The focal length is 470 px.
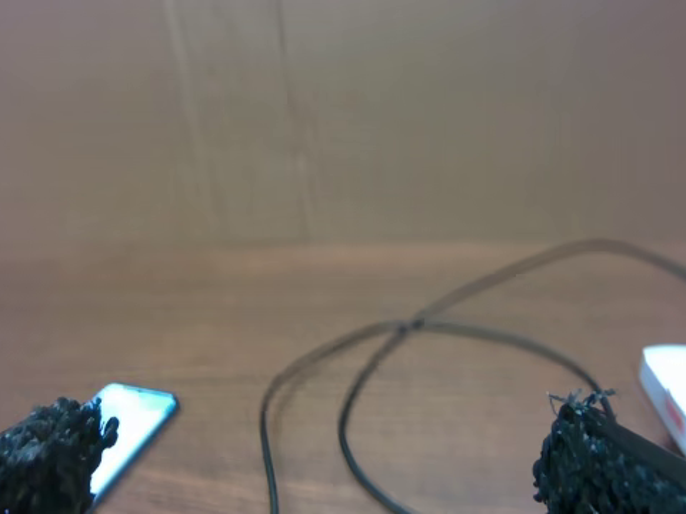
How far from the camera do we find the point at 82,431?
0.281 feet

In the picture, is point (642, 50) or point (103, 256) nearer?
point (642, 50)

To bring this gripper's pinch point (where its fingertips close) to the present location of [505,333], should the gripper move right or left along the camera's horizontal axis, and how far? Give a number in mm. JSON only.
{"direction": "right", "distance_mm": 150}

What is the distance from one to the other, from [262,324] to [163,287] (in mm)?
172

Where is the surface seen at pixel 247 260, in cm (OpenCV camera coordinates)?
(-12.6, 0.5, 61.4)

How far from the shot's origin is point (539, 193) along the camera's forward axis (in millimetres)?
567

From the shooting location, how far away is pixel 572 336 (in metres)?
0.411

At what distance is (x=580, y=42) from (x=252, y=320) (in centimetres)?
45.2

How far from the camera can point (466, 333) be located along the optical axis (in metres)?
0.429

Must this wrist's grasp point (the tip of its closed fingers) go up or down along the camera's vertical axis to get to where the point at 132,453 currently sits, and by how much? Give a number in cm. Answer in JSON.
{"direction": "down", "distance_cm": 10.5}

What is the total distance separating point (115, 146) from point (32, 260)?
0.227m

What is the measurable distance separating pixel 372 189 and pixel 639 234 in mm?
329

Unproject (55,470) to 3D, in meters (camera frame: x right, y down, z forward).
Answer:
(-0.050, 0.037, 0.078)

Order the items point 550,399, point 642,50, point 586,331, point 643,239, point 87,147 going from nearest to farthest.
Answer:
point 550,399 → point 586,331 → point 642,50 → point 643,239 → point 87,147

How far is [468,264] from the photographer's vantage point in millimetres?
550

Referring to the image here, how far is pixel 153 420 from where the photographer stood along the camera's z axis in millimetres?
350

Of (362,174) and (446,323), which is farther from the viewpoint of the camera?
(362,174)

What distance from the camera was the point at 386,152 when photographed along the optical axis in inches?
22.75

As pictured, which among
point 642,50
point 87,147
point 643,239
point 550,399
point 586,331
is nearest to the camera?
point 550,399

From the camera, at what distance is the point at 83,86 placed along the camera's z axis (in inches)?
23.94

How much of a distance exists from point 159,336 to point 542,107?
1.590ft

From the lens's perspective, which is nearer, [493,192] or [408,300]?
[408,300]

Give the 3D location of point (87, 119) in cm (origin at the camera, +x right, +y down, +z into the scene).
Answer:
(-35.4, -19.1, 62.8)

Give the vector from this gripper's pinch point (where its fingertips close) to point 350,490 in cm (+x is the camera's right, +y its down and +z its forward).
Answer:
(0.8, 11.3, 19.8)

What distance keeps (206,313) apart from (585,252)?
440 millimetres

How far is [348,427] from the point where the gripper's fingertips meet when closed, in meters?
0.261

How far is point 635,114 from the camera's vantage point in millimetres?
512
